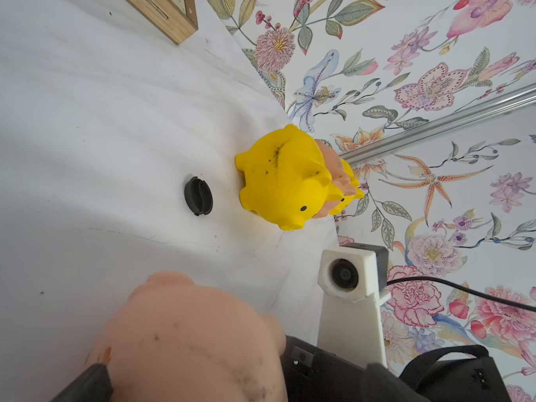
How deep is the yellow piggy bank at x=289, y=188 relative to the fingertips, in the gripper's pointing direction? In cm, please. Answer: 21.4 centimeters more.
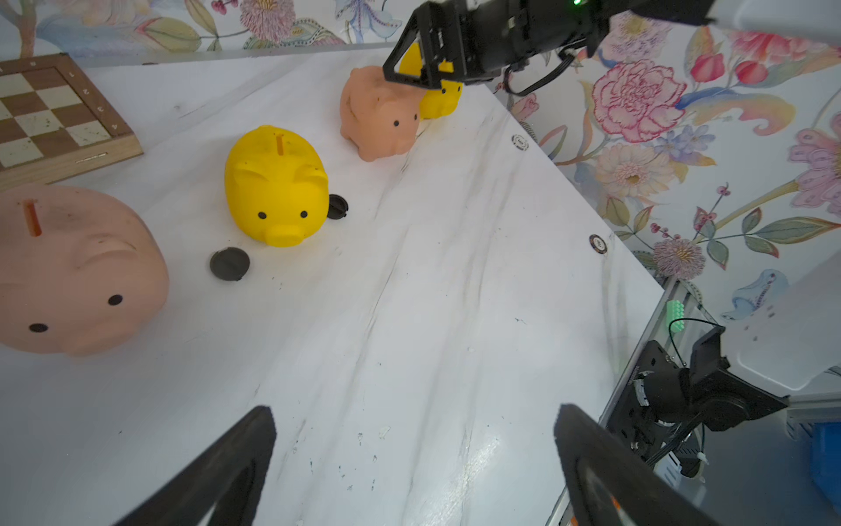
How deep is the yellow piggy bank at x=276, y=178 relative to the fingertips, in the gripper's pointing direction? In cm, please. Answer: 20.7 centimeters more.
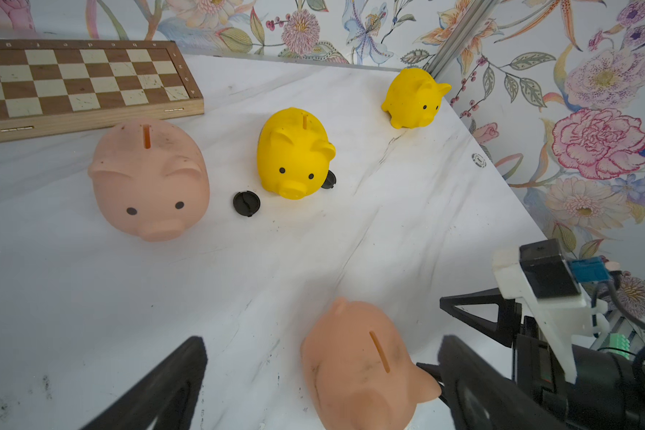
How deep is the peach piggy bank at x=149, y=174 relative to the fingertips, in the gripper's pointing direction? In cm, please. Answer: 13.9 centimeters more.
